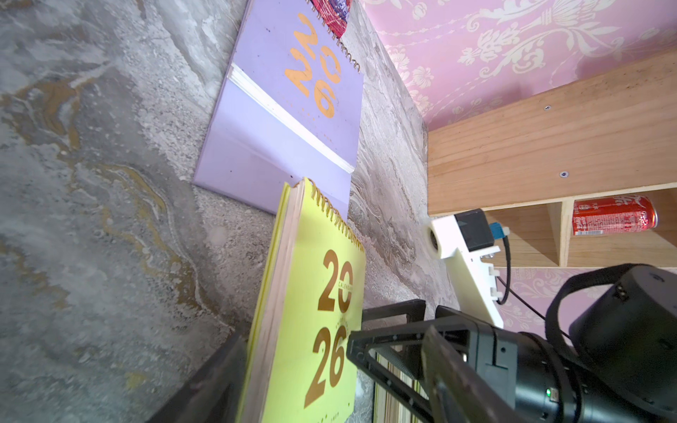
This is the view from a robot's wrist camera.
If I slice the image with a vertical cut through the gripper, which piece, left or right, would not contain the lilac calendar at (x=283, y=134)?
Options: left | right
right
A laser rangefinder at the camera fires one pulse that strikes both the lilac calendar at (x=283, y=134) and the spiral binding at (x=353, y=62). Does the reflection off the lilac calendar at (x=283, y=134) come back later?
Options: no | yes
no
